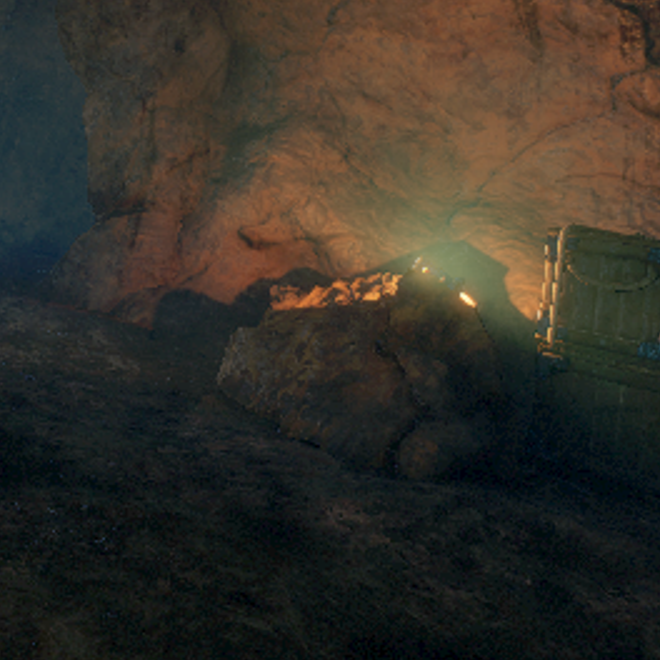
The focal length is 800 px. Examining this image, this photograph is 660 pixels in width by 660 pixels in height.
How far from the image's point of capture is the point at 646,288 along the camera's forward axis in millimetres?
6275

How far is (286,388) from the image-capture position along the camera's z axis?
264 inches

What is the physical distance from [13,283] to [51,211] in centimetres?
863

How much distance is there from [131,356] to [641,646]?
502 cm

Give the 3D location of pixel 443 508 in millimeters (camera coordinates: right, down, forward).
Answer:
(591, 921, 4929)

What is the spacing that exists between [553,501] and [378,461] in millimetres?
1105

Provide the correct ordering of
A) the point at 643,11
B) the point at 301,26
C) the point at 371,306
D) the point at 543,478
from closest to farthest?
the point at 543,478, the point at 371,306, the point at 643,11, the point at 301,26

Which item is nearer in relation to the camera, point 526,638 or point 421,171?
point 526,638

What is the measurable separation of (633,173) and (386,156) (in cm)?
292

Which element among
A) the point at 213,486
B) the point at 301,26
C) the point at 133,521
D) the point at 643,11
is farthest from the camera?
the point at 301,26

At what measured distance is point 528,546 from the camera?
187 inches

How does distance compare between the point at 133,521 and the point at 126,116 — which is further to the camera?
the point at 126,116

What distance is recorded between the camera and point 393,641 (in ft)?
11.7

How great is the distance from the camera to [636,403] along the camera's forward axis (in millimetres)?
6342

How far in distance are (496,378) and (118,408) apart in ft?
9.16

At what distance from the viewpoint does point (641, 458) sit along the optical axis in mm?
6349

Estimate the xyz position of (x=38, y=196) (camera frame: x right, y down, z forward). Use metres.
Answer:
(-6.95, -3.16, 18.20)

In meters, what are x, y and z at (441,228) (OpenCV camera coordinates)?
(1.36, -1.33, 10.28)

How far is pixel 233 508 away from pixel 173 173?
6.19m

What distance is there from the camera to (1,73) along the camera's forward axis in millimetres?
15700

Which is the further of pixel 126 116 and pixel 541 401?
pixel 126 116

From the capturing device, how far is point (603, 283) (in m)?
6.38

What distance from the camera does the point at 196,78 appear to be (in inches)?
394
